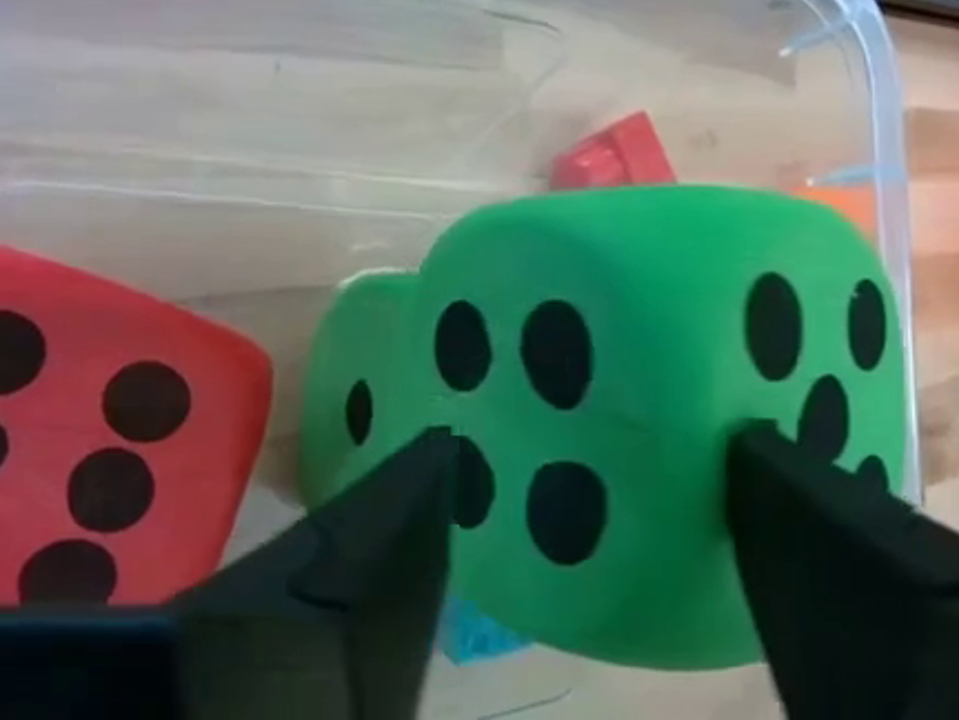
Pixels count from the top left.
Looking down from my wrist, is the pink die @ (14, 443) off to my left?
Yes.
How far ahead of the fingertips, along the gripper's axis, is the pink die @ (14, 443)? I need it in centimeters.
3.0 centimeters.
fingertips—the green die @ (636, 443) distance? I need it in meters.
0.012 meters.
